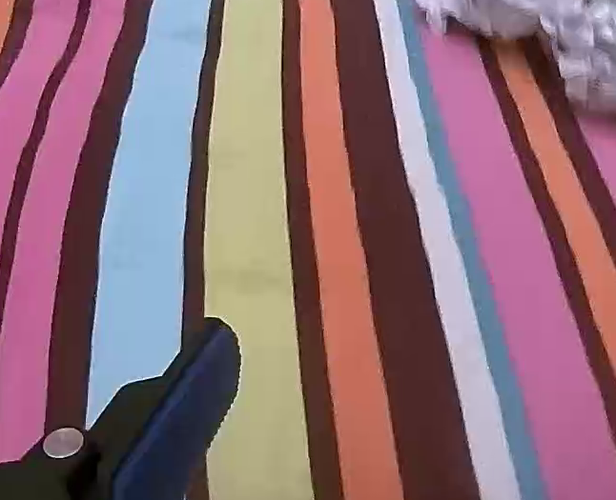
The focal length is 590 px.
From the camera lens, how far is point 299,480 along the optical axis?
163mm

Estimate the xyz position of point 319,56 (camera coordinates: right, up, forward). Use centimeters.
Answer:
(0.4, 8.8, 26.0)

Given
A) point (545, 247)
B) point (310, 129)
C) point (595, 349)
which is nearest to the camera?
point (595, 349)

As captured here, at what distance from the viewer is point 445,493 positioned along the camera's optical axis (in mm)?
162

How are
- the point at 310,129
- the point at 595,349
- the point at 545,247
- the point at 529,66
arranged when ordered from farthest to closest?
the point at 529,66 > the point at 310,129 > the point at 545,247 > the point at 595,349

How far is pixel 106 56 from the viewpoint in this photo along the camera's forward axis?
0.251 m

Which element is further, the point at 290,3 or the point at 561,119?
the point at 290,3

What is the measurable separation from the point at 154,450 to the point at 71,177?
157 mm

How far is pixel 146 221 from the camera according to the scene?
206 millimetres

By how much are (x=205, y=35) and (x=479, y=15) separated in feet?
0.435

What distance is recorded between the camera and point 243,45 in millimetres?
261

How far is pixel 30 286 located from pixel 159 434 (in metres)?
0.127

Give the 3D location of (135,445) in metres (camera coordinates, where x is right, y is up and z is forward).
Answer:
(-0.027, -0.029, 0.083)

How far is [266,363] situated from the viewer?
18.2 cm

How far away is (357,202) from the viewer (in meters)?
0.217

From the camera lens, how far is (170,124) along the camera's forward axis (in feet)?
0.759

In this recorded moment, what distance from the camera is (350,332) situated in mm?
189

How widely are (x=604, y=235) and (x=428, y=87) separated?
10.4 cm

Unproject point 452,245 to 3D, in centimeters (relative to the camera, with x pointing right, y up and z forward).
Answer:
(5.3, 0.1, 20.9)

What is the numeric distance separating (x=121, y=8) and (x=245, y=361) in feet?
0.636

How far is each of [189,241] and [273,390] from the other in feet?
0.197

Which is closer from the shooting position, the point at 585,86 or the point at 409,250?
the point at 409,250

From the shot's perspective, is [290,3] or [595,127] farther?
[290,3]
